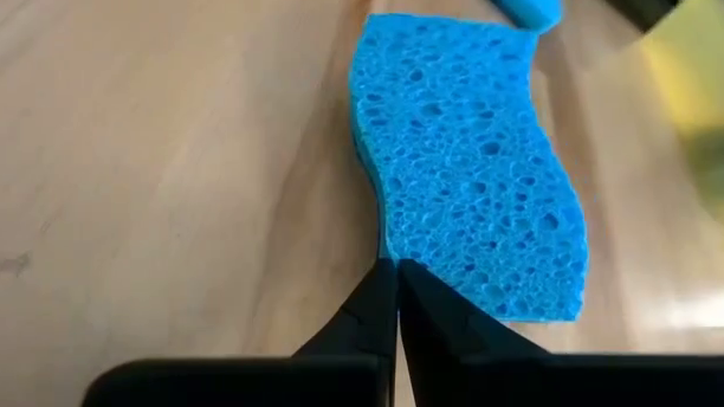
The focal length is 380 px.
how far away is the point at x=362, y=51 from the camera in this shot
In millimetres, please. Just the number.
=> 140
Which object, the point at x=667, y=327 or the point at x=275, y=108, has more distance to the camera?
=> point at x=667, y=327
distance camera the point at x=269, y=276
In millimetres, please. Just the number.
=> 111
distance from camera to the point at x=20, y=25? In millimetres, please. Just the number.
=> 104
